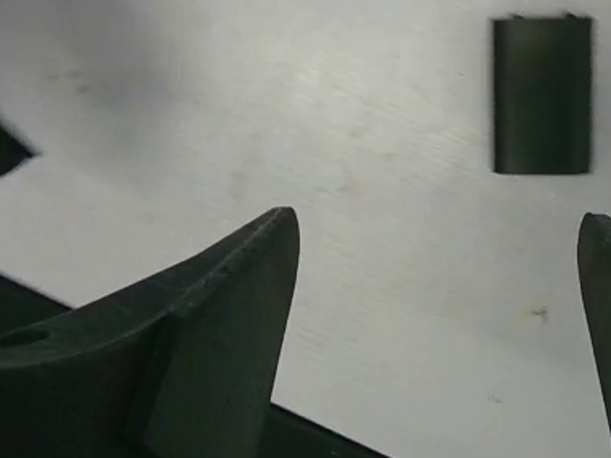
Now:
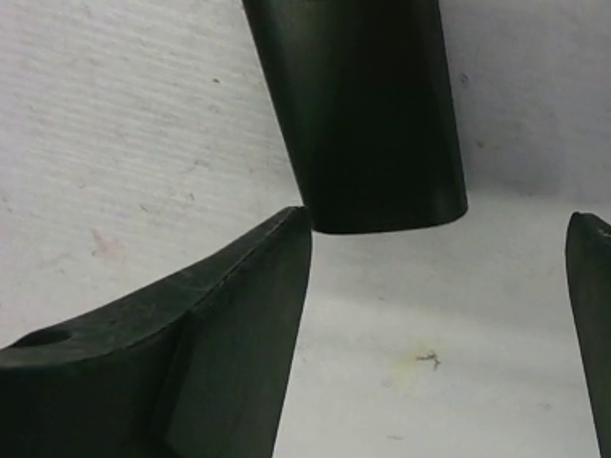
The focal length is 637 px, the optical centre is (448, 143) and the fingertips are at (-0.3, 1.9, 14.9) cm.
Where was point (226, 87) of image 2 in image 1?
[466, 78]
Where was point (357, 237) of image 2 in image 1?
[521, 180]
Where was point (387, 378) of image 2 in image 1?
[506, 330]
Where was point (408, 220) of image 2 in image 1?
[556, 169]
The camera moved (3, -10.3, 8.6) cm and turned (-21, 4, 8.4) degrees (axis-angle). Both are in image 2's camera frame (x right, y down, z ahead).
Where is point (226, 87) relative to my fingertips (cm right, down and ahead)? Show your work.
In image 1: (466, 78)
Lens distortion: small
With the camera's turn undone = (466, 78) rotated by (21, -4, -8.4) degrees = (391, -177)
Shift in y = -177 − 87 = -264 px
Pixels from centre = -177 − 143 = -320 px
Depth = (focal length × move down − pixels from centre × move ahead) ÷ shift = (637 × (-10.3) − (-320) × 8.6) ÷ (-264) = (-6561.1 − (-2752)) ÷ (-264) = -3809.1 ÷ (-264) = 14.4 cm
Right of the camera = (x − centre x) × depth ÷ focal length = (226 − 448) × 14.4 ÷ 637 = -5.0 cm
Down from the camera = (y − centre y) × depth ÷ focal length = (87 − 143) × 14.4 ÷ 637 = -1.3 cm
Offset = (right, down, depth) − fingertips = (-5.0, -1.3, 14.4) − (-0.3, 1.9, 14.9) = (-4.7, -3.2, -0.5) cm
Is that point where the fingertips would close? no
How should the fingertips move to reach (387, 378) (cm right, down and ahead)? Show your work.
In image 1: (506, 330)
Lens distortion: small
With the camera's turn undone = (506, 330) rotated by (21, -4, -8.4) degrees = (469, 85)
Shift in y = 85 − 378 = -293 px
Pixels from centre = 85 − 143 = -58 px
Depth = (focal length × move down − pixels from centre × move ahead) ÷ shift = (637 × (-10.3) − (-58) × 8.6) ÷ (-293) = (-6561.1 − (-498.8)) ÷ (-293) = -6062.3 ÷ (-293) = 20.7 cm
Right of the camera = (x − centre x) × depth ÷ focal length = (387 − 448) × 20.7 ÷ 637 = -2.0 cm
Down from the camera = (y − centre y) × depth ÷ focal length = (378 − 143) × 20.7 ÷ 637 = 7.6 cm
Offset = (right, down, depth) − fingertips = (-2.0, 7.6, 20.7) − (-0.3, 1.9, 14.9) = (-1.7, 5.7, 5.8) cm
Is that point where the fingertips would close? no
